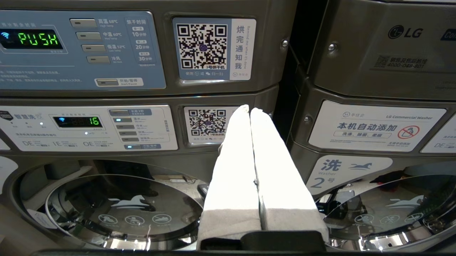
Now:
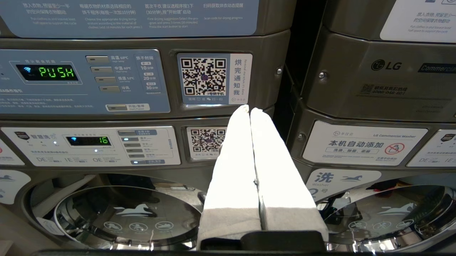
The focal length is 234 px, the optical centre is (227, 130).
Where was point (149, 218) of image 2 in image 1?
[147, 212]
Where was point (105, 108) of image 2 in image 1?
[94, 83]
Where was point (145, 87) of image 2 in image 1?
[138, 57]
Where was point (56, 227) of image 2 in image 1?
[48, 219]
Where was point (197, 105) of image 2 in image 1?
[196, 80]
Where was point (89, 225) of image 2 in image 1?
[83, 218]
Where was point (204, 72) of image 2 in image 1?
[203, 41]
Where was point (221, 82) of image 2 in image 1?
[221, 54]
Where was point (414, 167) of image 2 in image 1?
[428, 153]
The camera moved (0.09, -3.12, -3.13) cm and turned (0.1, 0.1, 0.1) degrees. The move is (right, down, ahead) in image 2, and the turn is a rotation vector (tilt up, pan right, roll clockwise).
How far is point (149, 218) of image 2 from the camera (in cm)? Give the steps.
Same point in image 1: (147, 212)
Lens distortion: small
Corrected for the turn = (147, 212) rotated by (-0.1, -0.1, -0.1) degrees = (147, 213)
Disparity in y = 213 - 218 = -5 px, too small to triangulate
Depth ~ 66.2 cm
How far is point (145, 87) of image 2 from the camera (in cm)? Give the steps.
Same point in image 1: (138, 57)
Lens distortion: small
Corrected for the turn = (138, 57) rotated by (-0.1, -0.1, -0.1) degrees = (137, 58)
Disparity in y = 58 - 87 = -29 px
Pixels from centre = 58 - 130 = -72 px
Depth = (focal length * move down - pixels from centre * move ahead) / disparity = (234 * (-3.12) - (-72) * (-3.13)) / (-29) = (-730.08 - 225.36) / (-29) = -955.44 / (-29) = 32.9 cm
